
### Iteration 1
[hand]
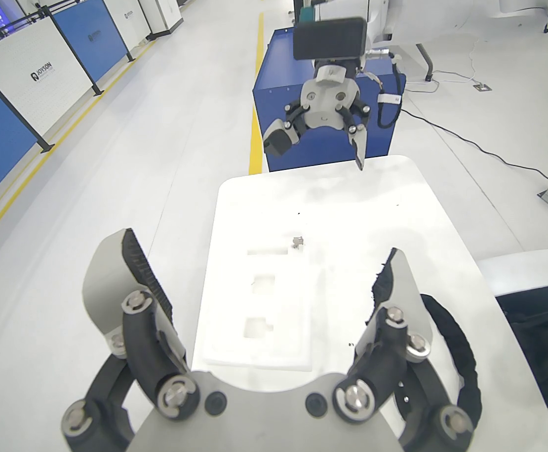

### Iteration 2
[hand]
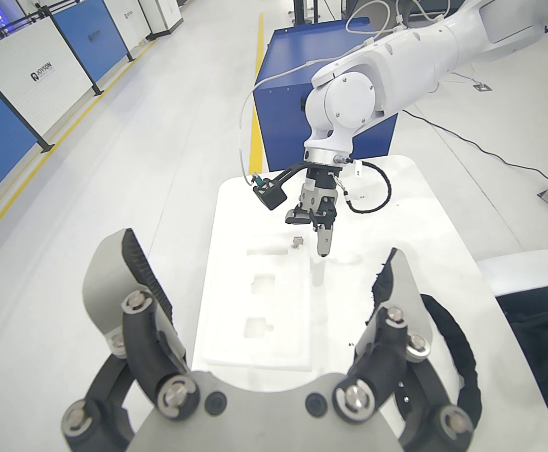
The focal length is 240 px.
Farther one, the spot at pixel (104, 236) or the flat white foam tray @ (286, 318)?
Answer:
the spot at pixel (104, 236)
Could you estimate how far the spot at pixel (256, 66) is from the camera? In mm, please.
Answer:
2980 mm
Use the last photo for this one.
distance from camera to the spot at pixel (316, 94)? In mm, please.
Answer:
376 mm
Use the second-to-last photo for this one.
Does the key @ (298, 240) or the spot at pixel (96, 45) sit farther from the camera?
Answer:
the spot at pixel (96, 45)
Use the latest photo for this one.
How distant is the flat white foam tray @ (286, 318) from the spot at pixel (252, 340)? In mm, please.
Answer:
74 mm
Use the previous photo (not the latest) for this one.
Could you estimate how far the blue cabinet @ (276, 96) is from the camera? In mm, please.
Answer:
682 mm
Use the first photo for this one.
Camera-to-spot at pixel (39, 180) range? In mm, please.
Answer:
2224 mm
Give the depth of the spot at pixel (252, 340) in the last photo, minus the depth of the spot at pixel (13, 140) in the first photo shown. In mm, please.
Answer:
-1881 mm
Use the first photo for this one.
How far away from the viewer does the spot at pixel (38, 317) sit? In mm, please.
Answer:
1238 mm
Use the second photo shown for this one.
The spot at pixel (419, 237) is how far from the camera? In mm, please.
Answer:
547 mm
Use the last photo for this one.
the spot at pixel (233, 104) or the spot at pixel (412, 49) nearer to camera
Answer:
the spot at pixel (412, 49)
